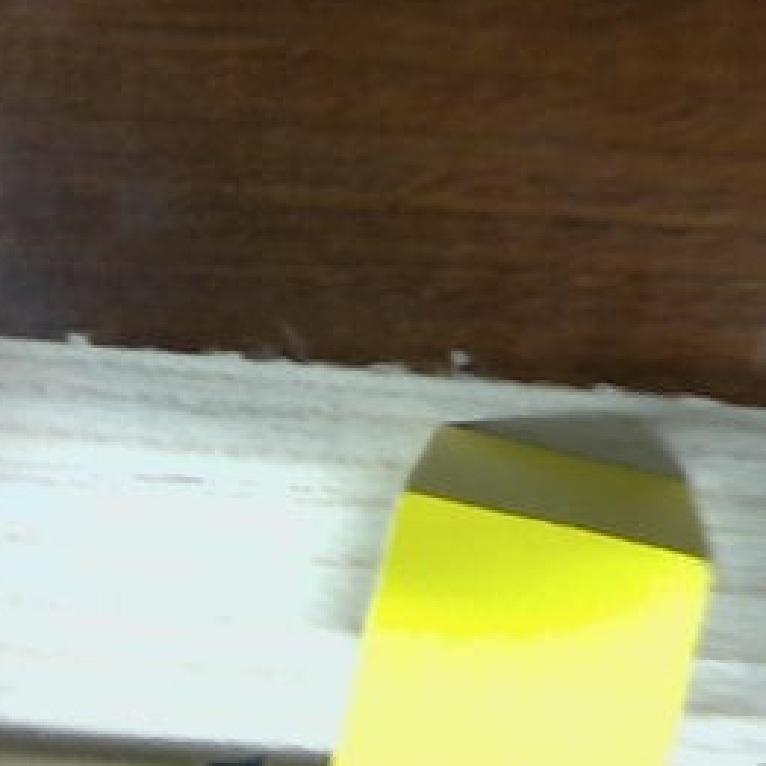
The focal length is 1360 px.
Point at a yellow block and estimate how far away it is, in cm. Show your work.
Location: (540, 608)
Edges: (376, 600), (687, 678)
Size in pixels = √((687 − 376)² + (678 − 600)²) = 321 px
Physical size ≈ 5.0 cm
Depth = focal length × physical size ÷ size in pixels = 1360 × 5.0 ÷ 321 = 21.2 cm
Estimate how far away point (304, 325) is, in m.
0.163
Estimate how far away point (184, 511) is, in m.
0.243
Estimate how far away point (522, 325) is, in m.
0.163
